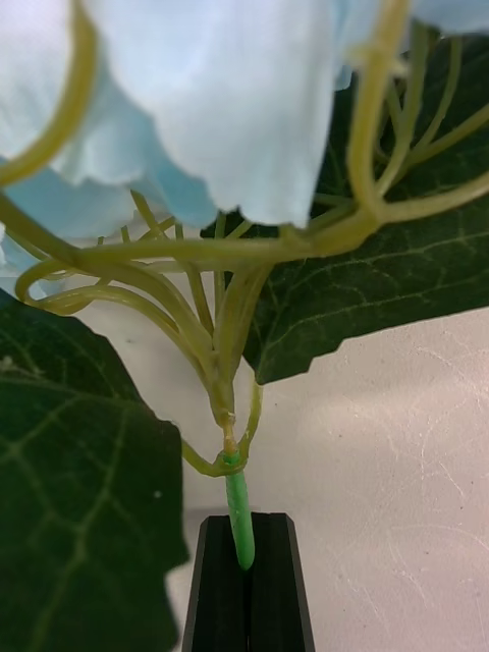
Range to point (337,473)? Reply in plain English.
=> 107 millimetres.
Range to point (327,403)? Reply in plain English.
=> 105 millimetres.
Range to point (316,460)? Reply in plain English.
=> 107 millimetres.
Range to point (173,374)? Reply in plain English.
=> 108 millimetres.
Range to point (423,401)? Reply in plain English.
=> 102 millimetres.
